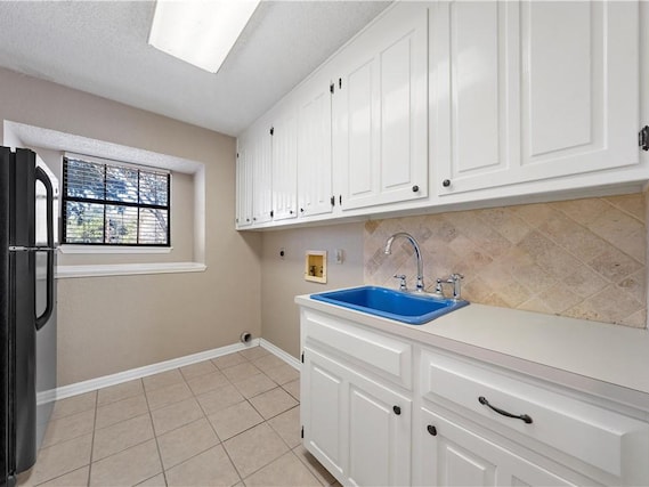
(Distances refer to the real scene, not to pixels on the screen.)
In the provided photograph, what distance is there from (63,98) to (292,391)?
300cm

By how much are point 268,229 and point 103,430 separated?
207 cm

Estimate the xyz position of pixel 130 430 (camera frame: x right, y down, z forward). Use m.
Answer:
(-1.30, 1.25, 1.63)

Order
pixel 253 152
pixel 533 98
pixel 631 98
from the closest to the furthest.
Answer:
1. pixel 631 98
2. pixel 533 98
3. pixel 253 152

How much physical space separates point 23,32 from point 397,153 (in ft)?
7.51

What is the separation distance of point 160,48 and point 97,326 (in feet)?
7.41

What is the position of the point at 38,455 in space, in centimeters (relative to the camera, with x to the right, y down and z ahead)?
(-168, 124, 139)

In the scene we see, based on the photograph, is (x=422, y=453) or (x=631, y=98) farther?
(x=422, y=453)

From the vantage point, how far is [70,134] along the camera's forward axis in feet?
6.37

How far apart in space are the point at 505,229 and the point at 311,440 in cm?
148

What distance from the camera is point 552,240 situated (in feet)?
3.81

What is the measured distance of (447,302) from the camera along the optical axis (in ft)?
4.48

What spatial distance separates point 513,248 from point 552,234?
0.15 meters

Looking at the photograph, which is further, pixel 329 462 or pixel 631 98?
pixel 329 462

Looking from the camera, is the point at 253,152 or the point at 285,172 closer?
the point at 285,172

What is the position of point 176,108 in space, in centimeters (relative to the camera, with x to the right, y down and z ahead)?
(-137, -124, 227)

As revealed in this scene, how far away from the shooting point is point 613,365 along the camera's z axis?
2.31 ft

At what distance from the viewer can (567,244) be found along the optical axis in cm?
113

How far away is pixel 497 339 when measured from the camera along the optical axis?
34.3 inches

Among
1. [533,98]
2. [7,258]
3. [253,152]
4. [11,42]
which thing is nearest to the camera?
[533,98]

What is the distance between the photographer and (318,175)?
178 cm

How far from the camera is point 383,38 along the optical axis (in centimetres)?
137

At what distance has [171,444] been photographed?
1537mm
